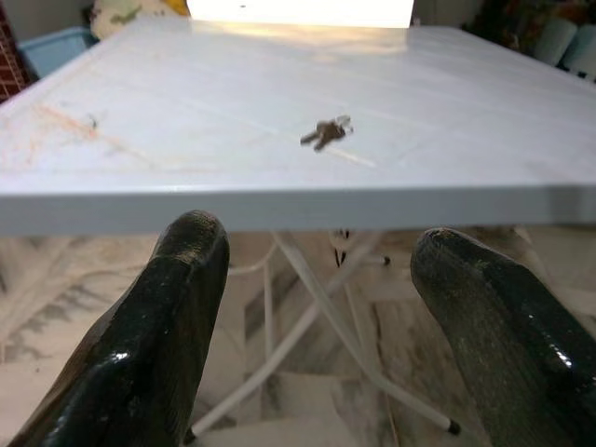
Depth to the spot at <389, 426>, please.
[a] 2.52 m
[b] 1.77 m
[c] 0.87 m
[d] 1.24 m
[c]
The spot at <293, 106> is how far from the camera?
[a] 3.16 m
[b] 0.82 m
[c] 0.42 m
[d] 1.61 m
[c]
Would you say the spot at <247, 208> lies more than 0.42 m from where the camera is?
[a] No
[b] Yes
[a]
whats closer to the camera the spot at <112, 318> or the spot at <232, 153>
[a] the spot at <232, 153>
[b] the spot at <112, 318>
[b]
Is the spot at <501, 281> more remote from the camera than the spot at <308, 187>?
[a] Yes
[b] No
[b]
